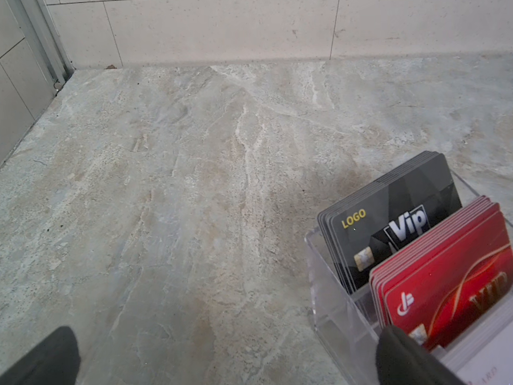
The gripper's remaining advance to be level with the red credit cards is 49 mm.
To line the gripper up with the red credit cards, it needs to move 110 mm to the right.
